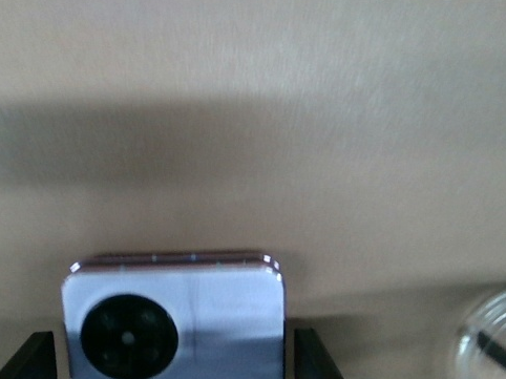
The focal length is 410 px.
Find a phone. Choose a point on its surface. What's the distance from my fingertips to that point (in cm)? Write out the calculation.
Where the fingertips would meet: pixel (175, 337), depth ≈ 16.4 cm
Phone: pixel (174, 334), depth ≈ 13.8 cm
Ahead = object depth − fingertip depth = 13.8 − 16.4 = -2.6 cm
Right of the fingertips ≈ 0.2 cm
Down from the fingertips ≈ -1.1 cm
Straight-line distance = √(ahead² + right² + down²) = √((-2.6)² + 0.2² + (-1.1)²) = 2.8 cm
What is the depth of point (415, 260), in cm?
14.4
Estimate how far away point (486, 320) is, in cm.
14.8
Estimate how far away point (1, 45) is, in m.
0.130
